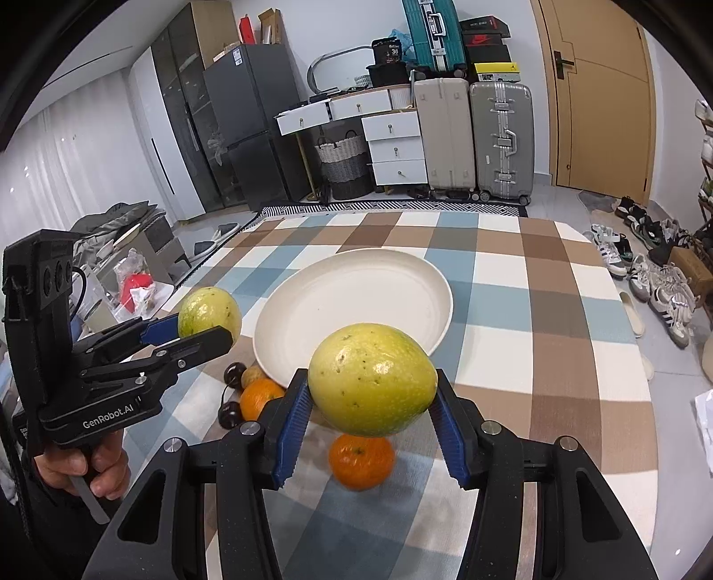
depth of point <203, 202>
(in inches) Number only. 109.6
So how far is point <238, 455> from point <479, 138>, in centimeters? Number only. 189.9
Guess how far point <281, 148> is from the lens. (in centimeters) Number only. 195.4
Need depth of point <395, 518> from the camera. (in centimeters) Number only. 15.6
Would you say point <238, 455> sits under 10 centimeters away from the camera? Yes
